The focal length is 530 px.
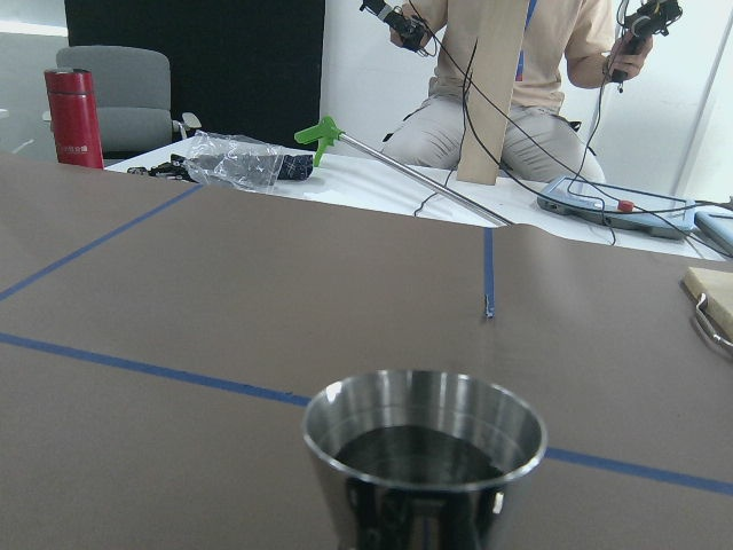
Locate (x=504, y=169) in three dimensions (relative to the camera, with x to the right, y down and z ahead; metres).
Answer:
(0.403, -0.320, 1.564)

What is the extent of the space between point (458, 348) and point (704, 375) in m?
0.197

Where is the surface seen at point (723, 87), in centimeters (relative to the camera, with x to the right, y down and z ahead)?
(151.2, -80.8, 224.6)

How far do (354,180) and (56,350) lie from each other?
0.894m

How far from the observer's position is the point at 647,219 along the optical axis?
1033 millimetres

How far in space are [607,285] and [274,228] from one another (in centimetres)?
37.6

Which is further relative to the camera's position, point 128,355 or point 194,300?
point 194,300

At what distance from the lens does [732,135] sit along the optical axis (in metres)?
2.317

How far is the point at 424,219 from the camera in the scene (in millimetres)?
699

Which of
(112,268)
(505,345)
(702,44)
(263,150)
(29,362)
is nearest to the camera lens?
(29,362)

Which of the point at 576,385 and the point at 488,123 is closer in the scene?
the point at 576,385

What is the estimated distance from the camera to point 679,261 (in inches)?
25.18

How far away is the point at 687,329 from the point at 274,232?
0.437 metres

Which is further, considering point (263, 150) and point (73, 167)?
point (263, 150)

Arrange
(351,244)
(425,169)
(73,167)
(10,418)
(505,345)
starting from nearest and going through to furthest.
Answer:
(10,418) → (505,345) → (351,244) → (73,167) → (425,169)

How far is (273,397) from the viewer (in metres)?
0.358

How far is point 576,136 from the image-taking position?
1487 mm

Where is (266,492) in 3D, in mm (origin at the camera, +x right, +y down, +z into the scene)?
(-55, 116, 288)

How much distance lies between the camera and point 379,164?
1.359 m

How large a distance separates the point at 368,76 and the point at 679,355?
7.356ft

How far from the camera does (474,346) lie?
435 mm

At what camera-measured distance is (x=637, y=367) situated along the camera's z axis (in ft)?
1.404

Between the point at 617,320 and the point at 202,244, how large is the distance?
42.4 centimetres
